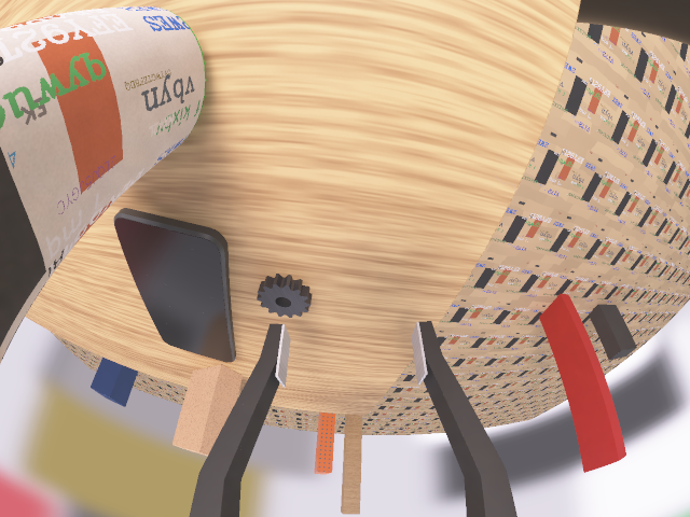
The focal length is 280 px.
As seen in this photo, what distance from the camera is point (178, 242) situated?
123 millimetres

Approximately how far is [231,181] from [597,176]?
4.286ft

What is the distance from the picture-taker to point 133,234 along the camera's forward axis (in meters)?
0.120

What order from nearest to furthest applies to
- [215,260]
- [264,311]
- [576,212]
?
1. [215,260]
2. [264,311]
3. [576,212]

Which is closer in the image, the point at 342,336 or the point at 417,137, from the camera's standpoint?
the point at 417,137

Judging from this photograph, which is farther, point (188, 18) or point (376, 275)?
point (376, 275)

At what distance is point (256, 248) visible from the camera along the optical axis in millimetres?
135

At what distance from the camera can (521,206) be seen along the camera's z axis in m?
0.907

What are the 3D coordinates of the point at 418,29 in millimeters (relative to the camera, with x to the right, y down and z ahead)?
(24, -75, 66)

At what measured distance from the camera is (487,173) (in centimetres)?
10.1

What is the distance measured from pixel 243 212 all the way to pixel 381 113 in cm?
7.4

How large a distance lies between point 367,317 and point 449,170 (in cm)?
10.5

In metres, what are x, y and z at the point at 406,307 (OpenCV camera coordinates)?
(0.038, 0.030, 0.164)

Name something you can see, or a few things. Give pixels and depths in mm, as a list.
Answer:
- gear [285, 290]: 145 mm
- box [206, 407]: 212 mm
- phone [181, 280]: 144 mm

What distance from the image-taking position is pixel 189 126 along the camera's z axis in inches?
3.18

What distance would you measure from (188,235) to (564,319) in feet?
5.698

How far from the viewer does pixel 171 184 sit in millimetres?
109

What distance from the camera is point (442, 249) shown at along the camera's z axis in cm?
13.1
